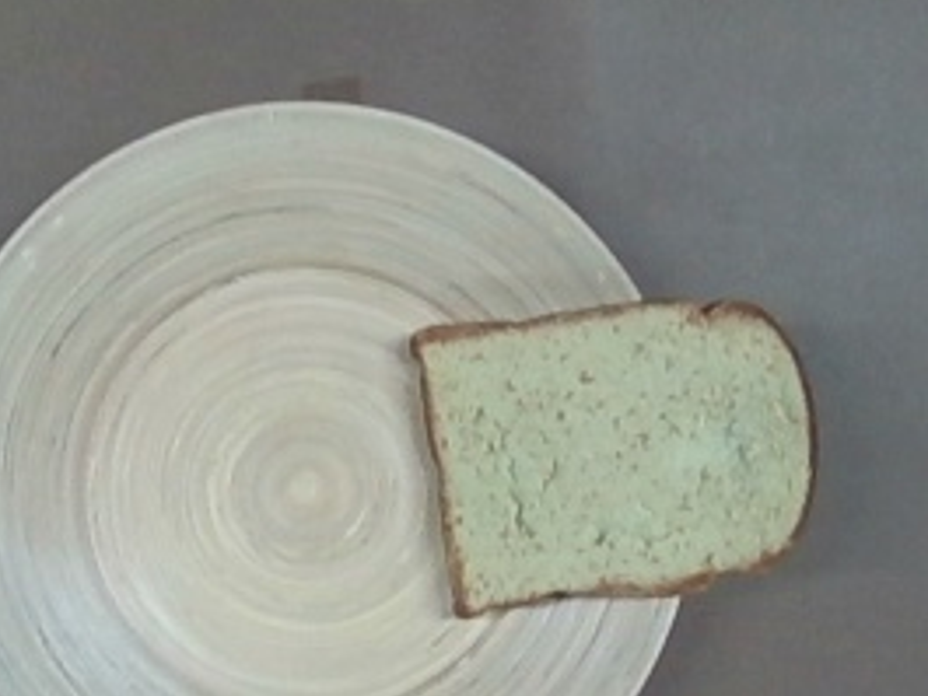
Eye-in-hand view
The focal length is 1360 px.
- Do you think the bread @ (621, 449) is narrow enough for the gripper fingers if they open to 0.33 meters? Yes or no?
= Yes
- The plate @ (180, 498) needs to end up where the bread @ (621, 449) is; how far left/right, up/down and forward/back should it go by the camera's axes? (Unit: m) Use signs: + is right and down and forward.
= (0.171, -0.017, -0.049)
